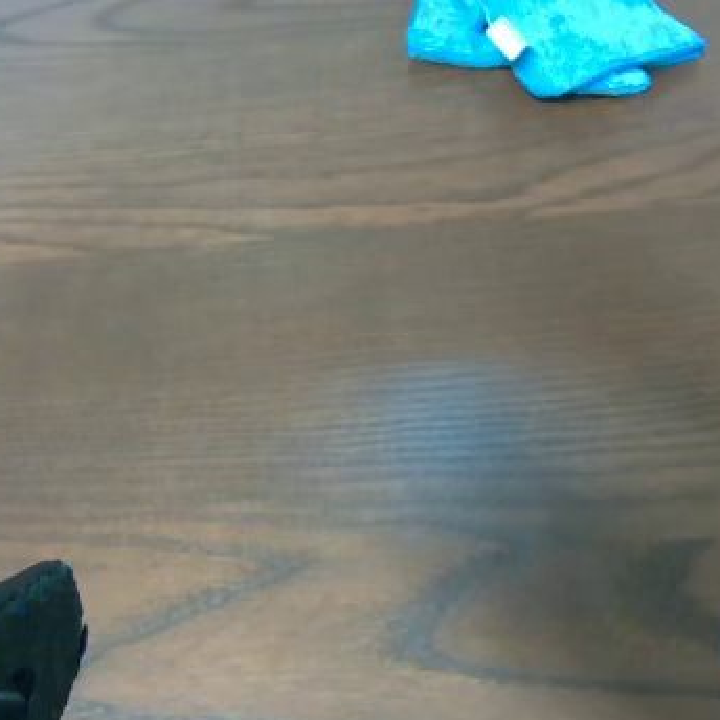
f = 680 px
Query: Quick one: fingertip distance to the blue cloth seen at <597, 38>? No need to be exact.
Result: Approximately 387 millimeters.
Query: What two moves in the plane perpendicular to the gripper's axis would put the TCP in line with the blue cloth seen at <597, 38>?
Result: 110 millimeters to the right; 84 millimeters up.
